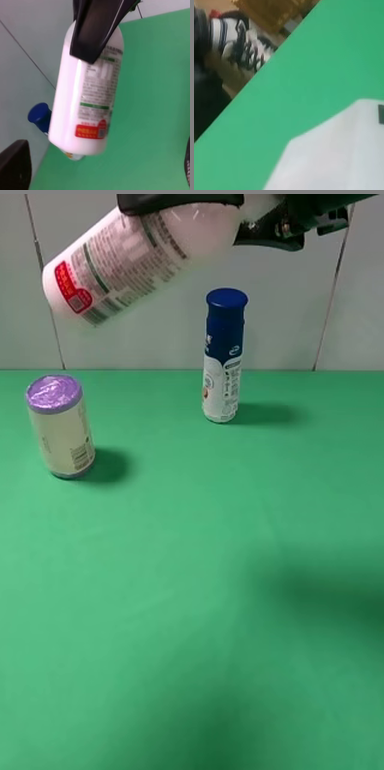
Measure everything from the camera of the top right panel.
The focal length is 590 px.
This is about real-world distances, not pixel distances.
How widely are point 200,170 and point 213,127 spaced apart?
61mm

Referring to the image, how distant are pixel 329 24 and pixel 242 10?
1.706ft

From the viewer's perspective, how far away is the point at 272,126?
714 millimetres

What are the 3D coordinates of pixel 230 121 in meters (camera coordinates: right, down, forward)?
(-0.075, 0.034, 0.771)

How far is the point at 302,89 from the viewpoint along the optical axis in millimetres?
717

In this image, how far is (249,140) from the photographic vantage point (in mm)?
728

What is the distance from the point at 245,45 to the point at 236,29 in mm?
43

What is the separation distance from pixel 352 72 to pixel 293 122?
92 mm

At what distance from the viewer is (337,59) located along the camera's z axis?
2.318 feet

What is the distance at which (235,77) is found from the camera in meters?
1.446

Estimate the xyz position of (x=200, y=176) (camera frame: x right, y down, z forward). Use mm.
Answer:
(-109, 101, 748)

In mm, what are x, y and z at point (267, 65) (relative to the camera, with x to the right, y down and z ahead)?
(-29, -39, 787)

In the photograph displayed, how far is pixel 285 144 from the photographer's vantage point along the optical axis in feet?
2.243

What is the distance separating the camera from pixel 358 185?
120mm

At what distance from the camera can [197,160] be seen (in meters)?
0.769

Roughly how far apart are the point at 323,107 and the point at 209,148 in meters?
0.175

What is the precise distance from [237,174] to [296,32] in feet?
0.672

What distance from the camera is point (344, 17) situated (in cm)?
74.0
